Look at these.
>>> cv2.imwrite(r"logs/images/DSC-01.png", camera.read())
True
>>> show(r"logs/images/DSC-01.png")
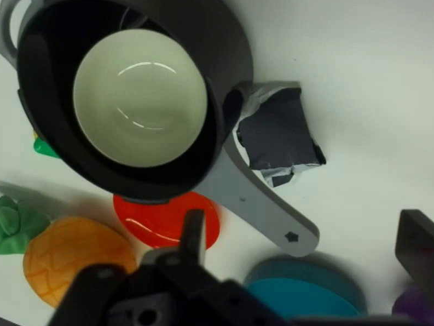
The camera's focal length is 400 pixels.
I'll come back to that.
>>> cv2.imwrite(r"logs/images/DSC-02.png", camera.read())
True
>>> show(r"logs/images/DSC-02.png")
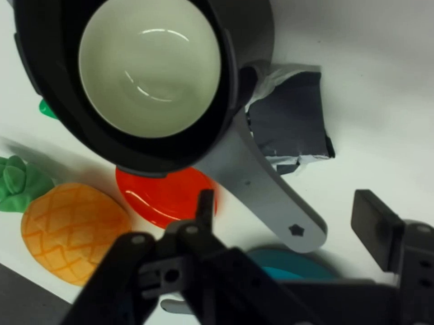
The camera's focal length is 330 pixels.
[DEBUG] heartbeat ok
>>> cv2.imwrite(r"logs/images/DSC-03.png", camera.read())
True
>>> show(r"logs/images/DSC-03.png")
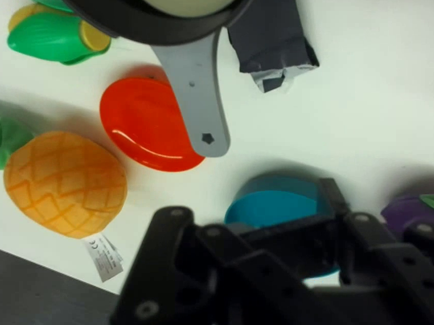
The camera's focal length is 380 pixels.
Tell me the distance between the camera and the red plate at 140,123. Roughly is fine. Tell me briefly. Close to 0.32m.
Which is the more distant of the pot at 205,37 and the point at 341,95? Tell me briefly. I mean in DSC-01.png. The point at 341,95 is further.
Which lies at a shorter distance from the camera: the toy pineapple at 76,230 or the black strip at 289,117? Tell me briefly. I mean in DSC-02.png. The black strip.
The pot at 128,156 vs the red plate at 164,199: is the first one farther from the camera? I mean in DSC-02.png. nope
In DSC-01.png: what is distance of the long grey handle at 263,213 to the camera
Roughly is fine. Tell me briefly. 0.21m, roughly.
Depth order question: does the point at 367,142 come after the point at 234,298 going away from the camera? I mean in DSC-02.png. yep
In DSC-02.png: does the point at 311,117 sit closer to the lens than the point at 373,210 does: nope
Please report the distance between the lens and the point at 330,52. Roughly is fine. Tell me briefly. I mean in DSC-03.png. I'd estimate 0.24m.
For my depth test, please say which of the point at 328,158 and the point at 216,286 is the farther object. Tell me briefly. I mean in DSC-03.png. The point at 328,158 lies farther out.
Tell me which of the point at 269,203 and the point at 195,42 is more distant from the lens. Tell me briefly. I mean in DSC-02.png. The point at 195,42 is the farther one.
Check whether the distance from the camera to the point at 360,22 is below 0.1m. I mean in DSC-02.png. nope
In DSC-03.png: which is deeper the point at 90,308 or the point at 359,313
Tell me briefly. the point at 90,308
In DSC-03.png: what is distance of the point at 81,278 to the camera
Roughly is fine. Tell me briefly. The point at 81,278 sits about 0.57m away.
